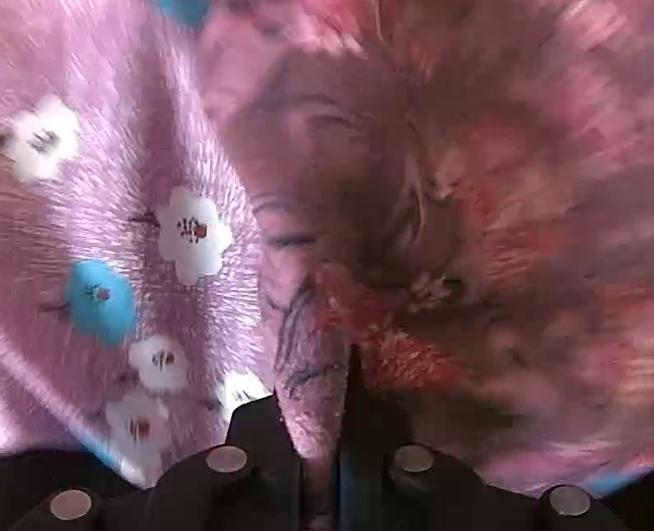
Checking: how far is the garment at (31, 87) from my camera right now? -> 12.4 cm
Which is the far one, the point at (459, 440) or the point at (450, 500)? -> the point at (459, 440)
how far behind the point at (71, 212), depth-wise, is the point at (470, 170)? -> 2.3 cm
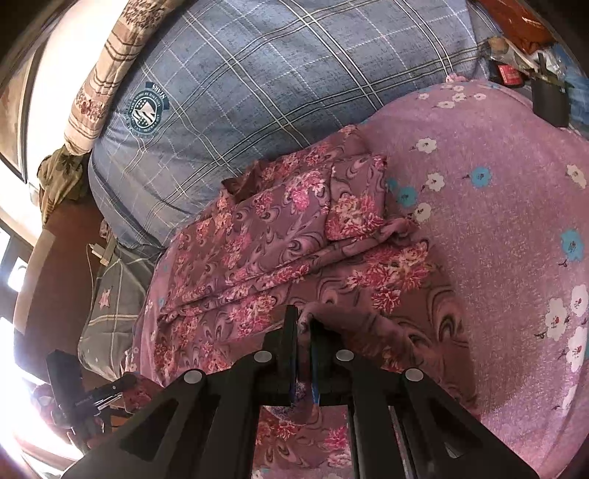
Checking: how far is the blue plaid pillow at (239, 92) from my camera right now? -> 30.2 cm
Which is the far one, the point at (127, 345) or the garment at (276, 235)? -> the point at (127, 345)
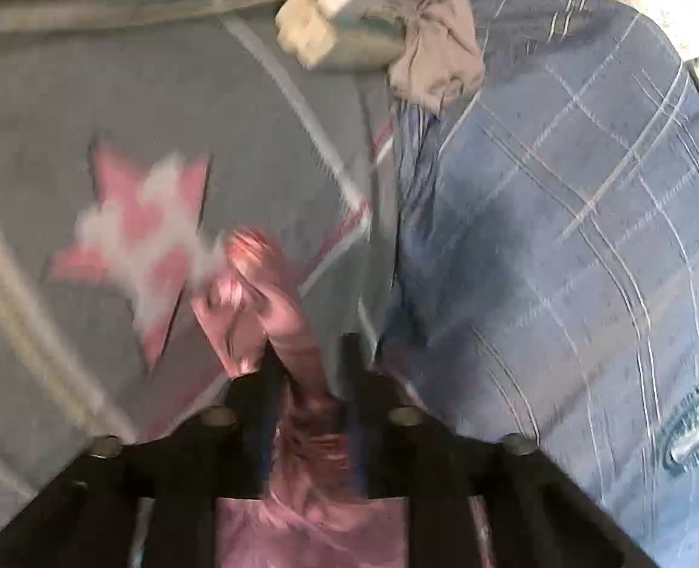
Checking: how far is the blue plaid pillow at (560, 227) from my camera right now? -> 24.4 cm
Which is the far one, the point at (54, 253) or the pink star at (141, 232)? -> the pink star at (141, 232)
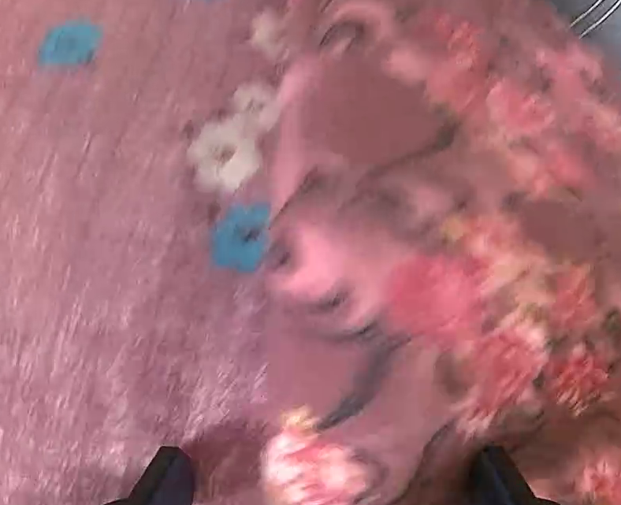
Checking: how far is the point at (72, 472) from my camera right now? -> 9.1 cm
Which is the far one, the point at (48, 170) or the point at (130, 2)? -> the point at (130, 2)
